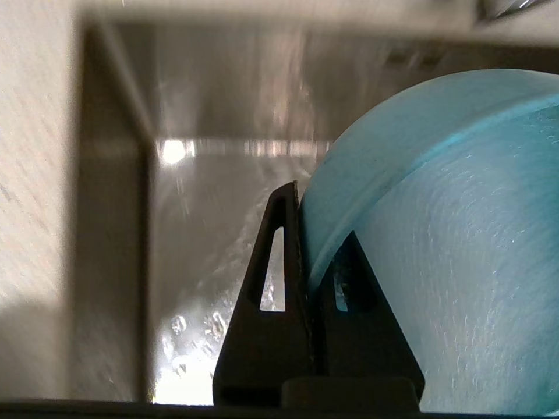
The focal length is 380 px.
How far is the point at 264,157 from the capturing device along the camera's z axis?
447 millimetres

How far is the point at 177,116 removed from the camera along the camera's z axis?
394 millimetres

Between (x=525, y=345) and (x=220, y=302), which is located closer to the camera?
(x=525, y=345)

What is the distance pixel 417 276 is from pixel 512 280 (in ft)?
0.14

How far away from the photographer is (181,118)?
1.304ft

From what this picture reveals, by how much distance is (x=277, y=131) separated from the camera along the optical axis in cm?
43.5

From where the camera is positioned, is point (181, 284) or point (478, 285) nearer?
point (478, 285)

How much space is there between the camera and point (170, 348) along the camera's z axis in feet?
1.28

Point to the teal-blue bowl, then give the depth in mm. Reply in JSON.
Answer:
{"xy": [471, 244], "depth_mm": 162}

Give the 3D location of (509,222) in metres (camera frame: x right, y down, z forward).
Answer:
(0.095, 0.005, 0.159)

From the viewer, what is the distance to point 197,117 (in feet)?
1.31

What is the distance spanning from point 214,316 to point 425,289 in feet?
0.94

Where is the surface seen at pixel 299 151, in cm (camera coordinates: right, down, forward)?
(2.4, -7.0, 45.6)

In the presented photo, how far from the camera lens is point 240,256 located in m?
0.42

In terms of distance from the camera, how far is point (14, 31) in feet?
0.80

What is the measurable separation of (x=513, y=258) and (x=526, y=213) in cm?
2.1

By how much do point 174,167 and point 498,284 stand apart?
34.5 centimetres

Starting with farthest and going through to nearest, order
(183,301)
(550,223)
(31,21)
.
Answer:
(183,301), (31,21), (550,223)
